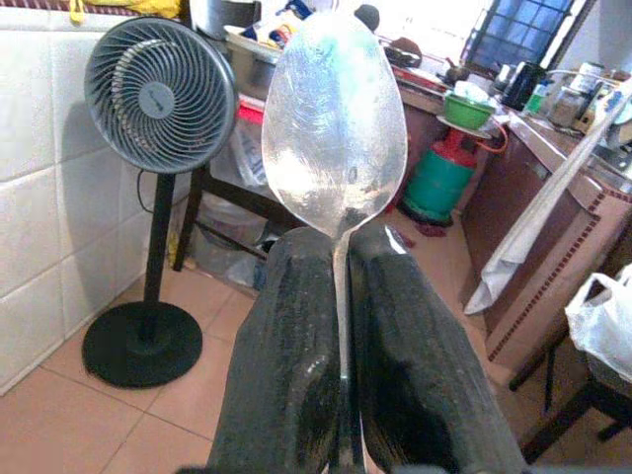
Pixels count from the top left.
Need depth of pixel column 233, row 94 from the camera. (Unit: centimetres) 67.5
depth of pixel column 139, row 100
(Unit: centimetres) 66.9
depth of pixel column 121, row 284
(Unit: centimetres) 111.1
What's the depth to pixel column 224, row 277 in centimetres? 129.4
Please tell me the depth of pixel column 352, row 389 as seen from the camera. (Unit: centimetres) 7.0
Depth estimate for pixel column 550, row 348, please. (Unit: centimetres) 112.9
